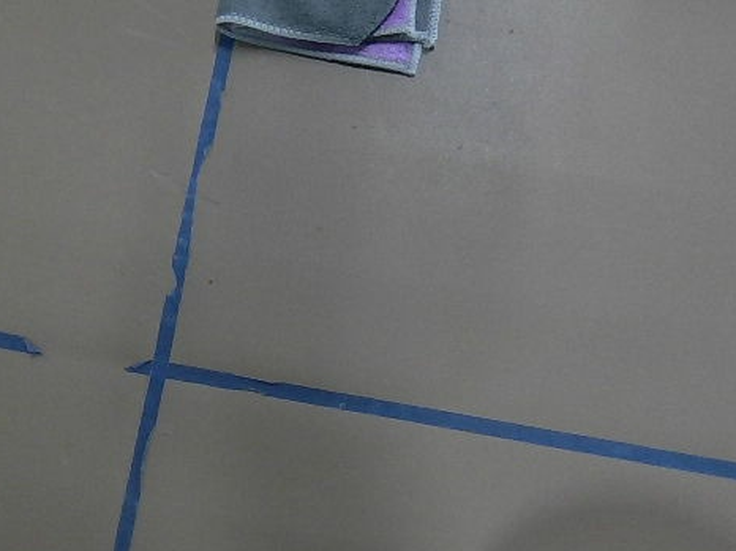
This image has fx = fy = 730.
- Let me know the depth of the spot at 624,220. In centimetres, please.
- 44.5 centimeters
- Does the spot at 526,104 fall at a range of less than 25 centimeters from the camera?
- No
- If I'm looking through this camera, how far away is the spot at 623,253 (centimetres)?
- 44.2 centimeters
